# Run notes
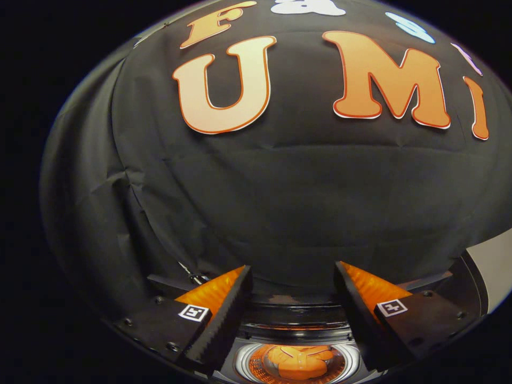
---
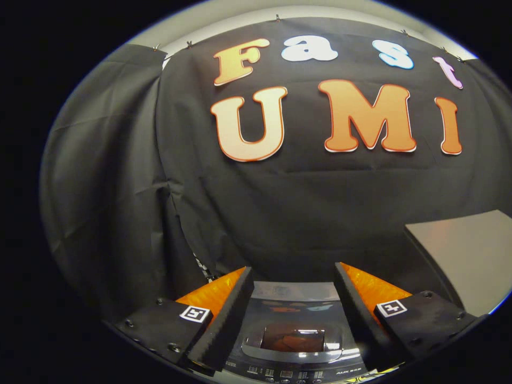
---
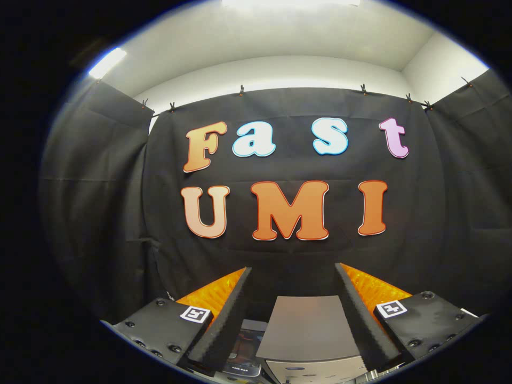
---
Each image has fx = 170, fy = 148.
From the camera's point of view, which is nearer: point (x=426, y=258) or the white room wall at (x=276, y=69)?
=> point (x=426, y=258)
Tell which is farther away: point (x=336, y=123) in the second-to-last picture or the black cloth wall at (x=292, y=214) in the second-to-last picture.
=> the black cloth wall at (x=292, y=214) in the second-to-last picture
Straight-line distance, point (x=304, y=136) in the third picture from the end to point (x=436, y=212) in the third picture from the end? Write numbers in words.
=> fifty-six centimetres
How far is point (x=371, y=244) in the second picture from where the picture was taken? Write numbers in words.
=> sixty-one centimetres
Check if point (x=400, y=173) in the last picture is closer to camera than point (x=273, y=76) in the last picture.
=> yep
